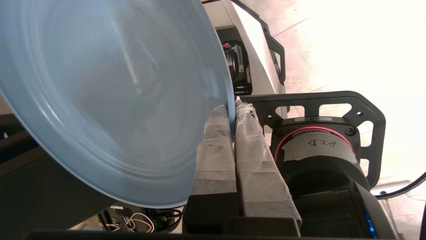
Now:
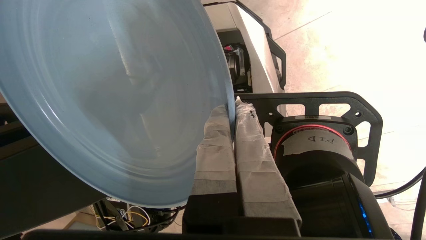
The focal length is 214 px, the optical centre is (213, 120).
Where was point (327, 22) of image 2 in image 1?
[325, 17]
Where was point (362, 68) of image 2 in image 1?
[362, 63]
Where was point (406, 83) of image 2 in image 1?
[407, 77]
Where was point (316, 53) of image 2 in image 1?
[315, 49]
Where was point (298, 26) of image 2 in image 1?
[296, 21]
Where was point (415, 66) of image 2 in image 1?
[416, 59]
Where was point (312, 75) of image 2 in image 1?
[312, 72]
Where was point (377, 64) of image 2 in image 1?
[377, 58]
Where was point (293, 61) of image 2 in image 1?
[292, 57]
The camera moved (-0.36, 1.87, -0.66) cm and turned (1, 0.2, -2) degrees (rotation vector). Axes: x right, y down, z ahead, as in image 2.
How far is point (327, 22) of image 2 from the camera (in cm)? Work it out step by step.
In image 1: (325, 17)
Lens distortion: small
Corrected for the turn = (325, 17) rotated by (-1, -0.2, 2) degrees = (327, 26)
Disparity in y = 26 - 22 = 4 px, too small to triangulate
Depth by eye ≈ 90.4 cm
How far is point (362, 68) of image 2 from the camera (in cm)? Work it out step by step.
In image 1: (362, 63)
Lens distortion: small
Corrected for the turn = (362, 63) rotated by (-1, -0.2, 2) degrees = (362, 72)
Disparity in y = 72 - 68 = 4 px, too small to triangulate
Depth by eye ≈ 94.5 cm
